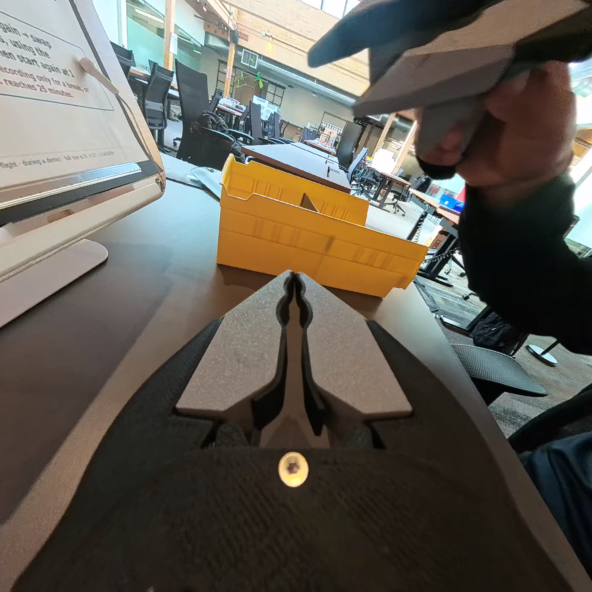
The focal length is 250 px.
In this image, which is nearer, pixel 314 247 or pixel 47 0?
pixel 47 0

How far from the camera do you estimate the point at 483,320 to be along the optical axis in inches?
82.63

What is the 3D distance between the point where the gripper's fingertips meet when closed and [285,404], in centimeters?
10.8

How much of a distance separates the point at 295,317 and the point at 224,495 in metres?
0.24

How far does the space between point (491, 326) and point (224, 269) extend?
7.719 ft

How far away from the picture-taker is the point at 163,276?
0.27m

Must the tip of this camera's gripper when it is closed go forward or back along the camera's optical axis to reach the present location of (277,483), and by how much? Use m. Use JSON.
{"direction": "back", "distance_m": 0.104}

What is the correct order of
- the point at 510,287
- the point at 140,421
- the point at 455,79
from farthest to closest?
the point at 510,287
the point at 455,79
the point at 140,421

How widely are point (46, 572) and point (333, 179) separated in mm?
1881

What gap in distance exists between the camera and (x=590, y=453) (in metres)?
0.30

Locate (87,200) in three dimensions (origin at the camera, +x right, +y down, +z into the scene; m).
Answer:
(-0.135, -0.062, 0.161)

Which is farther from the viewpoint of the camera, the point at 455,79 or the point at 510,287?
the point at 510,287

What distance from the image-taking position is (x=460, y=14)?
0.13 m

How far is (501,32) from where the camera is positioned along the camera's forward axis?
0.10 m

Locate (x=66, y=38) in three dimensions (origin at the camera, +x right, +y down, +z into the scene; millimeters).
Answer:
(-165, -186, 179)

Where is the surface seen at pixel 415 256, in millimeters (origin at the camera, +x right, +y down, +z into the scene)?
(167, -55, 348)

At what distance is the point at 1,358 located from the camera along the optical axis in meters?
0.15

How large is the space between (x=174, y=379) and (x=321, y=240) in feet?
0.88

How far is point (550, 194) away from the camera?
0.678 ft

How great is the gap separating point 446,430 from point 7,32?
276mm

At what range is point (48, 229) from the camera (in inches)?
4.78

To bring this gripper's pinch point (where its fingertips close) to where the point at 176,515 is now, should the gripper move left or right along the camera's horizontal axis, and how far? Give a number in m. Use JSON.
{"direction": "left", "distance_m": 0.021}

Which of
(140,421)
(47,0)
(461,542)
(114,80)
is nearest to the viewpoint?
(461,542)

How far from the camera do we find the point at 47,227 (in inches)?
4.79

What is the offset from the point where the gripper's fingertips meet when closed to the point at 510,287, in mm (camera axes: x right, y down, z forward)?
(249, 5, 136)

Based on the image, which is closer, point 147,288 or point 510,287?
point 147,288

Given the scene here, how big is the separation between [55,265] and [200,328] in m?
0.14
